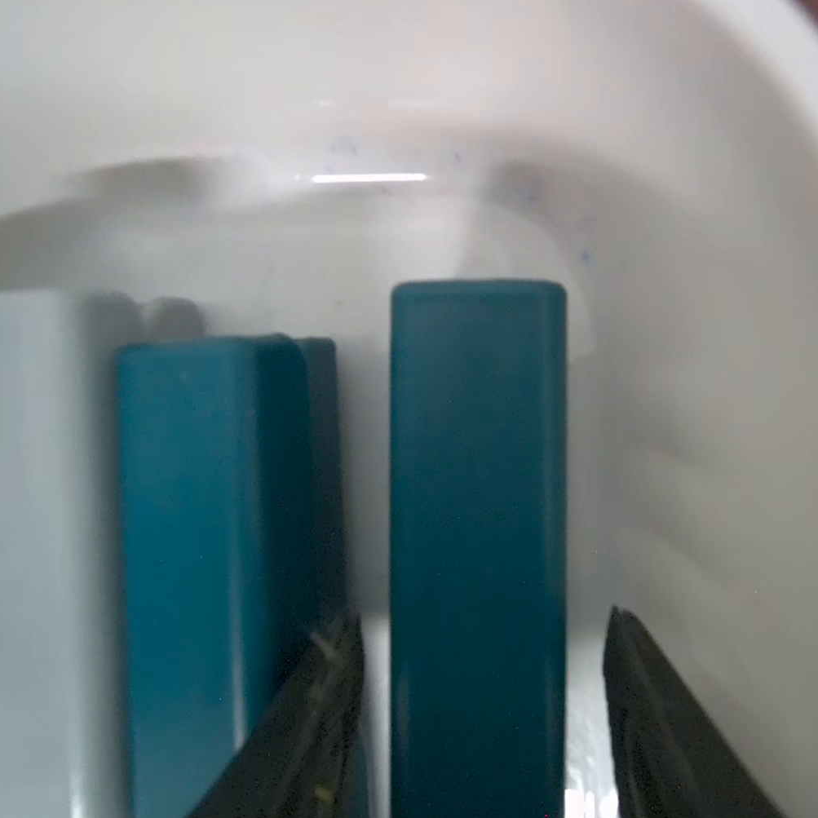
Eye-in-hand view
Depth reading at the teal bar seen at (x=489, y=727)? Approx. 0.082 m.
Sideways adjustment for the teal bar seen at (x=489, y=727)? 0.001 m right.
